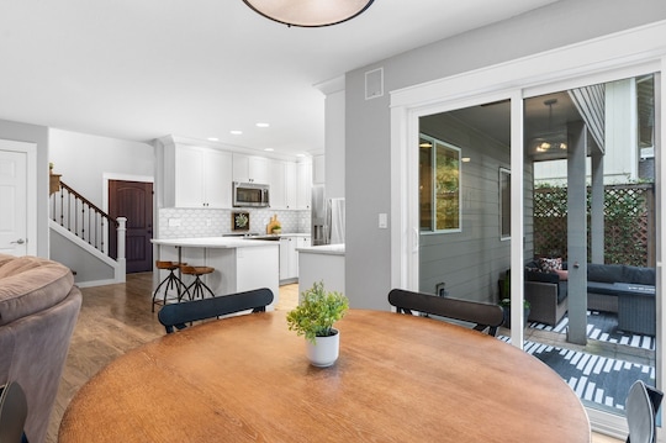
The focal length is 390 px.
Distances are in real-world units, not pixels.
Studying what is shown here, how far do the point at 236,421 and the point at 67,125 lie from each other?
5.61 meters

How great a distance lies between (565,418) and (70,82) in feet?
14.1

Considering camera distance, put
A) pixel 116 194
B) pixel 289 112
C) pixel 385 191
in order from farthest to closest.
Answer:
pixel 116 194 → pixel 289 112 → pixel 385 191

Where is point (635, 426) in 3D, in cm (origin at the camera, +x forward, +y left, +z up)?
(72, -55, -37)

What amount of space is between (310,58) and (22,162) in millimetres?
4283

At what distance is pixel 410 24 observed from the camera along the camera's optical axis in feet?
8.21

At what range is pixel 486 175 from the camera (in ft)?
9.24

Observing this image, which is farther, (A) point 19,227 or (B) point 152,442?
(A) point 19,227

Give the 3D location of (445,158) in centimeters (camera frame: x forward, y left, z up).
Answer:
(300, -87, 49)

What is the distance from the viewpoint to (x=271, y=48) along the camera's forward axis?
2879 mm

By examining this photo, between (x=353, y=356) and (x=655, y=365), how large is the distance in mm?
1877

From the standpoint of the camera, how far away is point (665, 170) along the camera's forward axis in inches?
76.6

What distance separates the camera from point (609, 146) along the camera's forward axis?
227 centimetres

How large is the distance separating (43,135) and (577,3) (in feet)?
19.8

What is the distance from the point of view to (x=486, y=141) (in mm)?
2781

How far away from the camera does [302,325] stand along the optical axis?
117 cm

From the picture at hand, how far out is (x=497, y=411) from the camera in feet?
3.01

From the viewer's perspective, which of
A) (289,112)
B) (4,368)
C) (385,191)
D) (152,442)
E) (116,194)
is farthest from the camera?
(116,194)

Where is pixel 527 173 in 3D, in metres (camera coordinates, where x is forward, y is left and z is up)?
(2.54, -1.27, 0.32)

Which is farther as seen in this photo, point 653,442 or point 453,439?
point 453,439

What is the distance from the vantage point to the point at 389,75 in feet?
10.0

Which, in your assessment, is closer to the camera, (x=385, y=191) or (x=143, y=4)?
(x=143, y=4)

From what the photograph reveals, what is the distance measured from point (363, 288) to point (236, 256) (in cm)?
201
